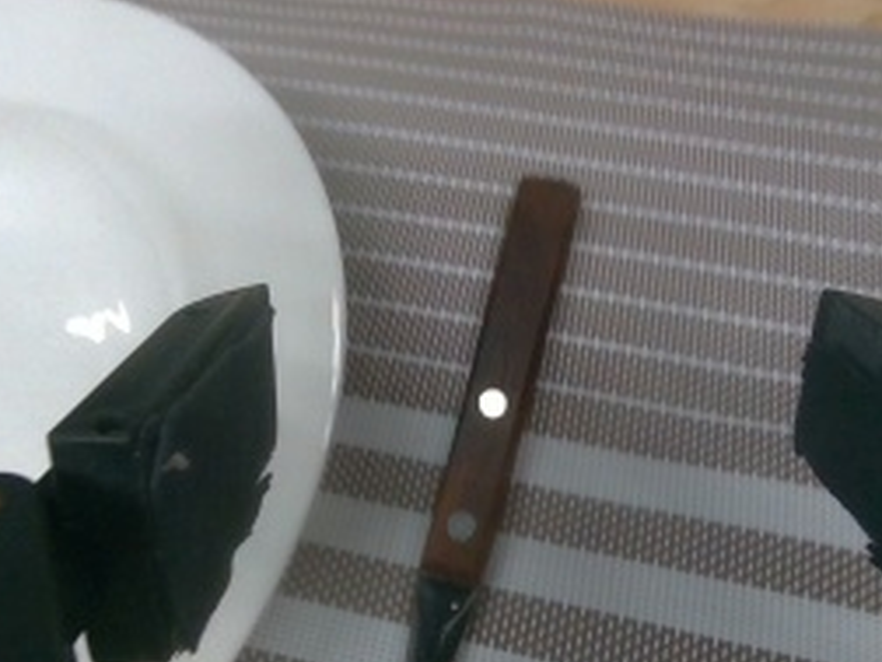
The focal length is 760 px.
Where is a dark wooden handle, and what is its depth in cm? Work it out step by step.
Pixel: (547, 201)
Edge pixels: (451, 579), (553, 182)
Size in pixels = √((553 - 451)² + (579 - 182)²) = 410 px
Real size ≈ 9.6 cm
Depth = focal length · real size / size in pixels = 760 · 9.6 / 410 = 17.8 cm
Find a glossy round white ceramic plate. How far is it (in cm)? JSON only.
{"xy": [15, 169], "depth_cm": 19.7}
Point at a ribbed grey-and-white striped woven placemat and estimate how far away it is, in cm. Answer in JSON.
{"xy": [691, 600], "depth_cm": 15.4}
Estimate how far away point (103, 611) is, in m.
0.070
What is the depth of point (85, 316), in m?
0.186
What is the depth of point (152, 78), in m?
0.186
